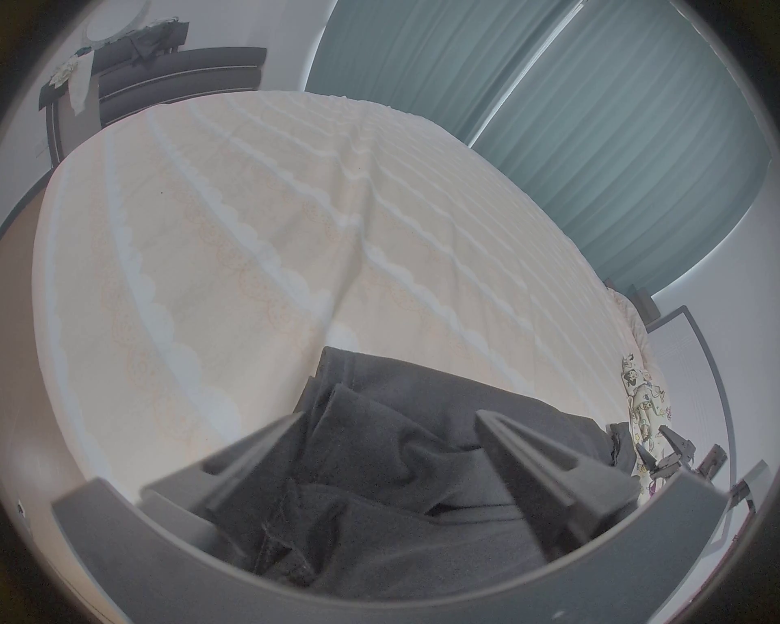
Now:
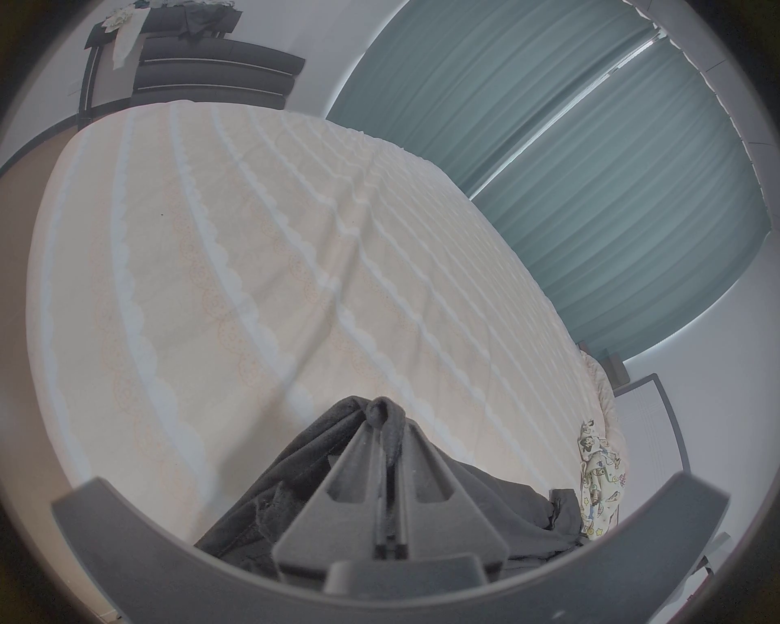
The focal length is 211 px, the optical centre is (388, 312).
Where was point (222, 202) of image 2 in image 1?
[222, 171]
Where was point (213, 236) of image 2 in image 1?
[218, 199]
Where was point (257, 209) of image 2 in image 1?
[259, 170]
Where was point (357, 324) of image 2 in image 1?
[388, 259]
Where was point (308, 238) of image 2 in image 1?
[318, 186]
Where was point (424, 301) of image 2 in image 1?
[450, 235]
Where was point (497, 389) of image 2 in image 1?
[541, 320]
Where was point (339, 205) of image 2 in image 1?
[342, 157]
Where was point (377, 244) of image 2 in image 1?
[389, 186]
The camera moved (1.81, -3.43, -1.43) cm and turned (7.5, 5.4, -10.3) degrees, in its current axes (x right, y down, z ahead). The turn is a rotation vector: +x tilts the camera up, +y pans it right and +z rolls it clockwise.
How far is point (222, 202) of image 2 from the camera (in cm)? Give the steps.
In image 1: (222, 171)
Lens distortion: too large to triangulate
Depth ≈ 16.5 cm
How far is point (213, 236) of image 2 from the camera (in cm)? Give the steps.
In image 1: (218, 199)
Lens distortion: too large to triangulate
Depth ≈ 14.5 cm
